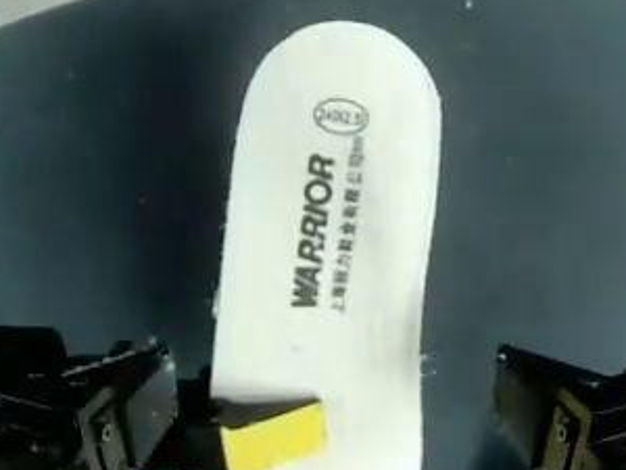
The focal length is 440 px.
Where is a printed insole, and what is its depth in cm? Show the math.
Position in the image: (330, 253)
Edges: (216, 298), (422, 310)
Span in the image = sqrt((422 - 216)**2 + (310 - 298)**2) = 206 px
True span ~ 6.9 cm
Distance = focal length * true span / span in the image = 440 * 6.9 / 206 = 14.7 cm
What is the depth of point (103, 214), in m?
0.323
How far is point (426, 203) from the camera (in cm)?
14.2
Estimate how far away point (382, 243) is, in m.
0.143
